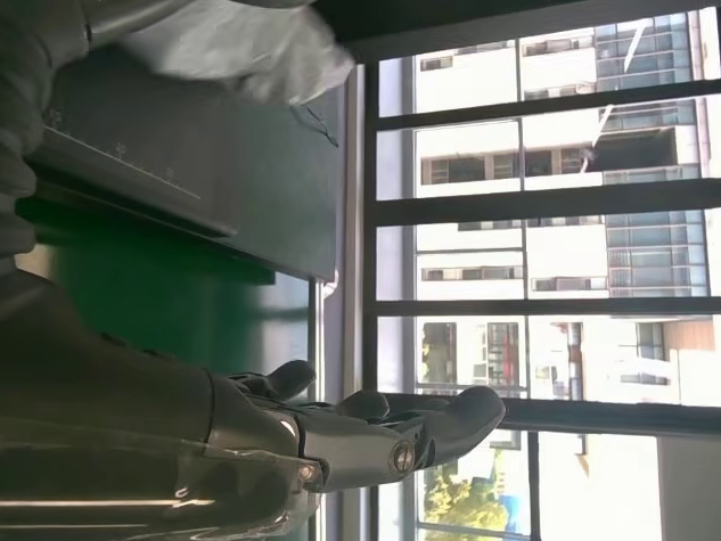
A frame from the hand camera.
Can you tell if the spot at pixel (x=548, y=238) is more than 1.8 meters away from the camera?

Yes.

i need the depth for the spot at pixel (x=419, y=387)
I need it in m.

2.822 meters.

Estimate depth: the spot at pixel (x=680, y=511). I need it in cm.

204.8 centimeters.

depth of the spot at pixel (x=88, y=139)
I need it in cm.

28.5 centimeters.

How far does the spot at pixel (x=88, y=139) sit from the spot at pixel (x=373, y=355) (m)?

2.487 meters.

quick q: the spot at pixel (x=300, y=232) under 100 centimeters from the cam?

Yes.

